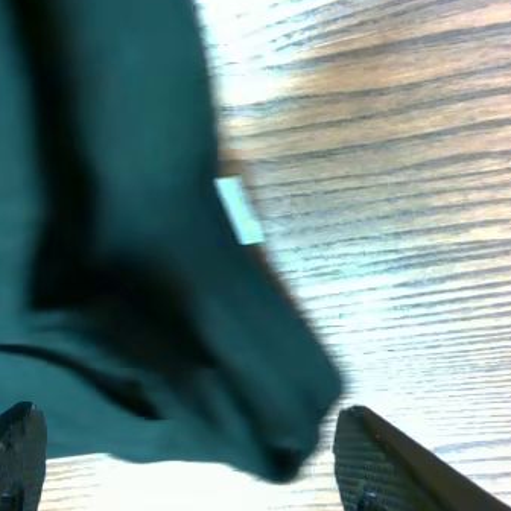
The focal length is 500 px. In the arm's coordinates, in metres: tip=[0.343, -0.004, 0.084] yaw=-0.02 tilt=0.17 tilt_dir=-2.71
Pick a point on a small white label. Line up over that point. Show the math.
Small white label: pixel (238, 210)
Spot straight below the gripper: (228, 232)
Gap right in the image: about 0.003 m
Gap up in the image: about 0.006 m
Image right, in the arm's axes = (cos(yaw), sin(yaw)) = (cos(-0.02), sin(-0.02)) = (1.000, -0.020)
Image up, in the arm's axes = (-sin(yaw), cos(yaw)) = (0.020, 1.000)
Move = gap right * image right + gap up * image up = 0.003 * (1.000, -0.020) + 0.006 * (0.020, 1.000) = (0.003, 0.006) m
New position = tip + move = (0.343, -0.004) + (0.003, 0.006) = (0.346, 0.002) m
Distance to move = sqrt(0.003^2 + 0.006^2) = 0.007 m
Lined up already (within 0.02 m)? 0.007 < 0.02, so yes
